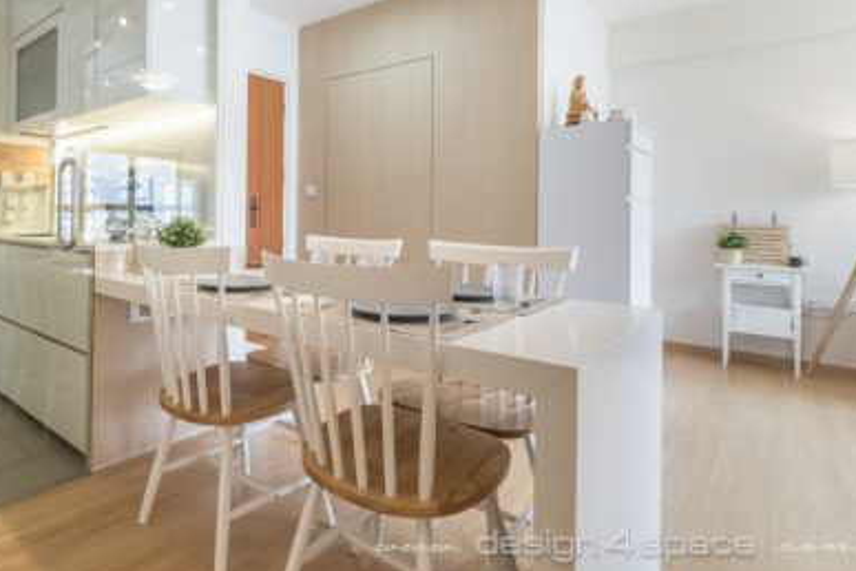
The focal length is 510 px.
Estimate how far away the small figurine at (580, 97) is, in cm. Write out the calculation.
Opposite edges: (578, 74), (578, 125)
Real span ≈ 30.5 cm
Span in the image = 125 − 74 = 51 px
Depth = focal length × real span ÷ span in the image = 510 × 30.5 ÷ 51 = 305.0 cm
